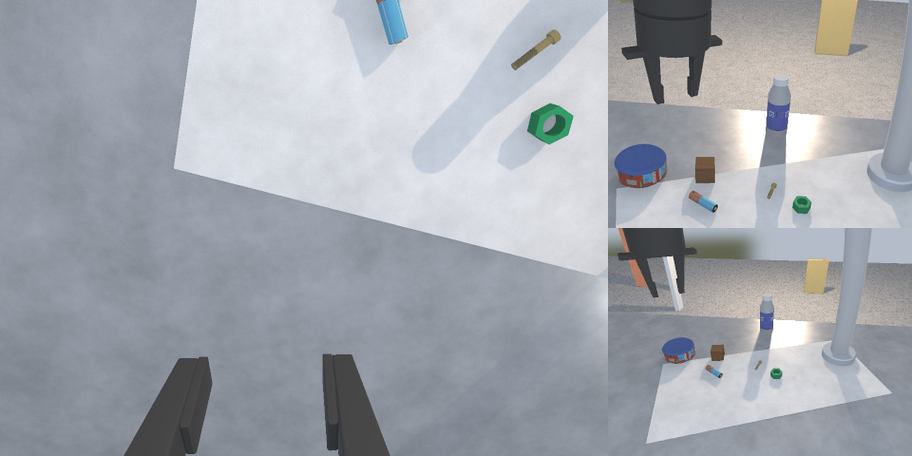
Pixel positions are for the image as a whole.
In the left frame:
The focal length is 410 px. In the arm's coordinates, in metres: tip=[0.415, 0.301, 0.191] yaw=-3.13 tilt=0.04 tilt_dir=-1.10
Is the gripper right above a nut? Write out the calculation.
Nut: pixel (557, 129)
Spot straight below the gripper: (293, 135)
Error right in the picture: about 0.208 m
Error up in the picture: about 0.003 m
Picture right, in the arm's axes = (cos(yaw), sin(yaw)) = (cos(-3.13), sin(-3.13)) = (-1.000, -0.012)
Picture up, in the arm's axes = (-sin(yaw), cos(yaw)) = (0.012, -1.000)
Move = error right * picture right + error up * picture up = 0.208 * (-1.000, -0.012) + 0.003 * (0.012, -1.000) = (-0.208, -0.005) m
New position = tip + move = (0.415, 0.301) + (-0.208, -0.005) = (0.207, 0.296) m
Distance to move = sqrt((-0.208)^2 + (-0.005)^2) = 0.208 m
Lined up (within 0.02 m)? 0.208 >= 0.02, so no
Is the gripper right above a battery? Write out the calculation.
Battery: pixel (392, 21)
Spot straight below the gripper: (293, 135)
Error right in the picture: about 0.071 m
Error up in the picture: about 0.080 m
Picture right, in the arm's axes = (cos(yaw), sin(yaw)) = (cos(-3.13), sin(-3.13)) = (-1.000, -0.012)
Picture up, in the arm's axes = (-sin(yaw), cos(yaw)) = (0.012, -1.000)
Move = error right * picture right + error up * picture up = 0.071 * (-1.000, -0.012) + 0.080 * (0.012, -1.000) = (-0.070, -0.081) m
New position = tip + move = (0.415, 0.301) + (-0.070, -0.081) = (0.345, 0.220) m
Distance to move = sqrt((-0.070)^2 + (-0.081)^2) = 0.107 m
Lined up (within 0.02 m)? 0.107 >= 0.02, so no
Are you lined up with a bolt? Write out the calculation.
Bolt: pixel (549, 40)
Spot straight below the gripper: (293, 135)
Error right in the picture: about 0.187 m
Error up in the picture: about 0.067 m
Picture right, in the arm's axes = (cos(yaw), sin(yaw)) = (cos(-3.13), sin(-3.13)) = (-1.000, -0.012)
Picture up, in the arm's axes = (-sin(yaw), cos(yaw)) = (0.012, -1.000)
Move = error right * picture right + error up * picture up = 0.187 * (-1.000, -0.012) + 0.067 * (0.012, -1.000) = (-0.186, -0.069) m
New position = tip + move = (0.415, 0.301) + (-0.186, -0.069) = (0.229, 0.232) m
Distance to move = sqrt((-0.186)^2 + (-0.069)^2) = 0.198 m
Lined up (within 0.02 m)? 0.198 >= 0.02, so no
